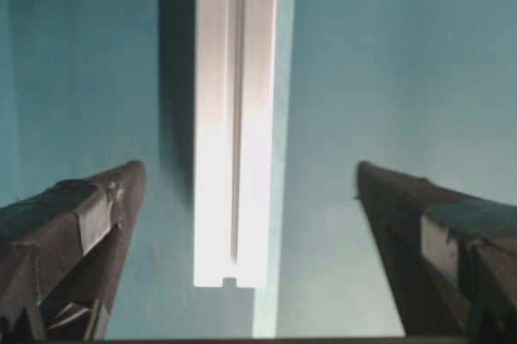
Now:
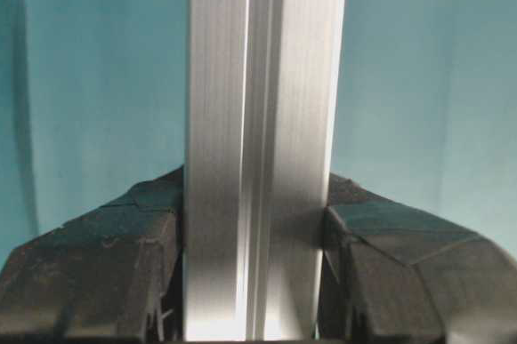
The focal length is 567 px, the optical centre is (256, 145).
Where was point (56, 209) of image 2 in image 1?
out of view
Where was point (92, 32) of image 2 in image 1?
out of view
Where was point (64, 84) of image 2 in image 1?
out of view
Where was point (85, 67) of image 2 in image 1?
out of view
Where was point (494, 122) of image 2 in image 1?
out of view
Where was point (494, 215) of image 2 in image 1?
out of view
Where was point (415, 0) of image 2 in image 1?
out of view
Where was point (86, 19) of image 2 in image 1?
out of view
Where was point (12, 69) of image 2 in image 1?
out of view
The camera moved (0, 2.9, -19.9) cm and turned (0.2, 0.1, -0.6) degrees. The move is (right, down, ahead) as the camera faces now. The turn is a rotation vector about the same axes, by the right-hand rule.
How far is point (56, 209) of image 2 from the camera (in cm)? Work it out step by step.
In image 1: out of view, so can't triangulate
Estimated depth ≈ 44.6 cm
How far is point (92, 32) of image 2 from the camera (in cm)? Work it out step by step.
In image 1: out of view, so can't triangulate
Estimated depth ≈ 41.5 cm
